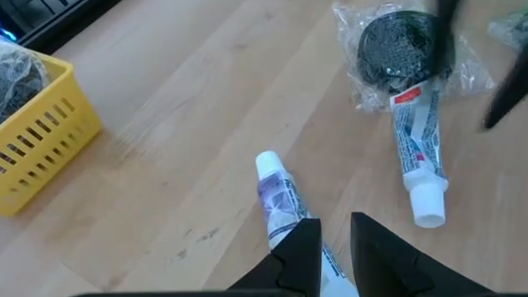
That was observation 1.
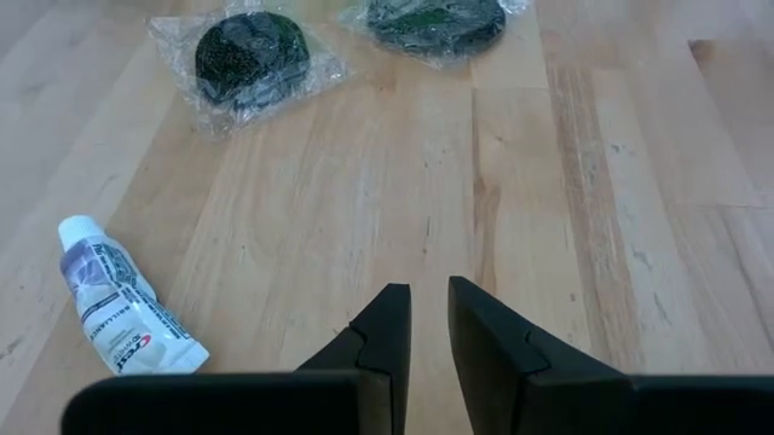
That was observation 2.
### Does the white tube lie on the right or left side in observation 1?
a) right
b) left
a

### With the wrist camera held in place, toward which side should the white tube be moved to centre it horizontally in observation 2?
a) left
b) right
b

